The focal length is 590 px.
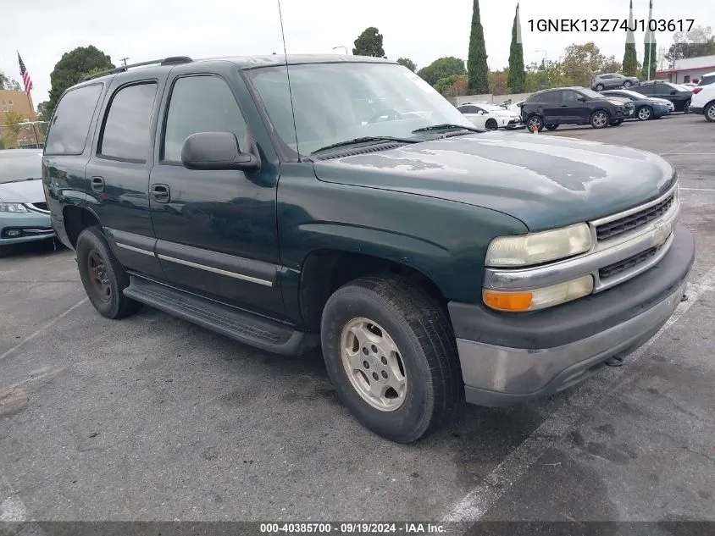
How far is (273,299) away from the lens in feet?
10.8

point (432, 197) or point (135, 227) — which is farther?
point (135, 227)

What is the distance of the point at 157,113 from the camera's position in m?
3.89

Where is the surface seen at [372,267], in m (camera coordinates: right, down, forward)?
(0.07, 0.00, 2.99)

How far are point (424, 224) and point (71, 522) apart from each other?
1961 millimetres

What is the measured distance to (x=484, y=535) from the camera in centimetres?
228

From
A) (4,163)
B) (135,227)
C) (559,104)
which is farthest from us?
(559,104)

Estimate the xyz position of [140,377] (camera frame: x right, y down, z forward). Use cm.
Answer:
(-143, 72, 390)

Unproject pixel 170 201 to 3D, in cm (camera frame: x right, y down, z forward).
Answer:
(-116, -42, 369)

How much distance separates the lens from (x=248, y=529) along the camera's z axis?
241cm

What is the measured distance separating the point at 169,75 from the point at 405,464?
2.84 m

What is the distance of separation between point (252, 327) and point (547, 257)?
6.11 ft

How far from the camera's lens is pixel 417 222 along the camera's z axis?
2.46 m

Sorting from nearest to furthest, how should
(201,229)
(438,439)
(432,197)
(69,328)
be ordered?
(432,197)
(438,439)
(201,229)
(69,328)

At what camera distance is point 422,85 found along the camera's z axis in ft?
13.7

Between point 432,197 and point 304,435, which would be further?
point 304,435

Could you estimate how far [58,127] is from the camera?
5194 mm

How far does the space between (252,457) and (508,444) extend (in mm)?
1245

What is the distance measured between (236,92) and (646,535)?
112 inches

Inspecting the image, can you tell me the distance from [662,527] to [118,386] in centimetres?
310

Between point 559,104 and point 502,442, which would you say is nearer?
point 502,442

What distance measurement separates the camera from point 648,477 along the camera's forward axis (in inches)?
99.7

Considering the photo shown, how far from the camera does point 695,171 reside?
9801 millimetres
